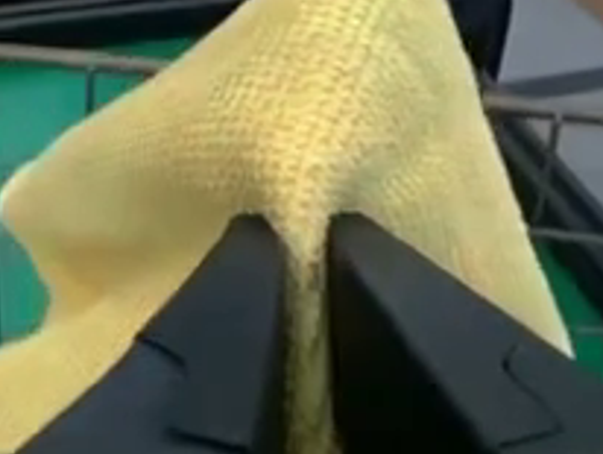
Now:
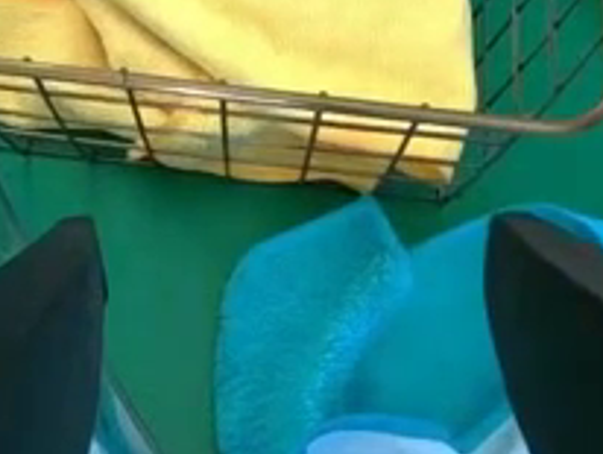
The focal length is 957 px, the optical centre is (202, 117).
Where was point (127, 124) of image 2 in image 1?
out of view
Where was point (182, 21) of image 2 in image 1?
out of view
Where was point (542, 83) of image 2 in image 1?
out of view
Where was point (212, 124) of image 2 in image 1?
out of view
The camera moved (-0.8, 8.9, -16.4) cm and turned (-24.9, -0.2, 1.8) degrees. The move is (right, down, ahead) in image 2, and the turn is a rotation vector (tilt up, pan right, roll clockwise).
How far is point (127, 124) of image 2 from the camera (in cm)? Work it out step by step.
Same point in image 1: out of view, so can't triangulate
Estimated depth ≈ 36.1 cm
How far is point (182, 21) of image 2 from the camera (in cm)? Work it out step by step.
Same point in image 1: out of view, so can't triangulate
Estimated depth ≈ 36.4 cm
